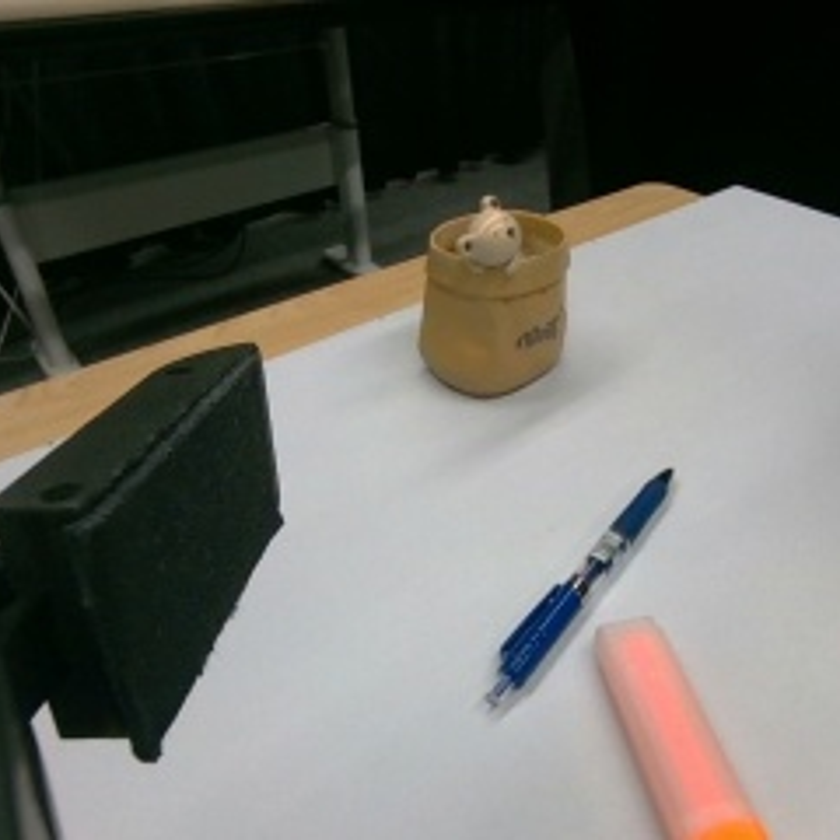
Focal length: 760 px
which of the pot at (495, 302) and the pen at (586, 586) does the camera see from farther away The pot.
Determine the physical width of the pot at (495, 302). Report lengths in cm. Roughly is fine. 8 cm.
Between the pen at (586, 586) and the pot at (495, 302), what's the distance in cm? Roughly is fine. 16 cm.
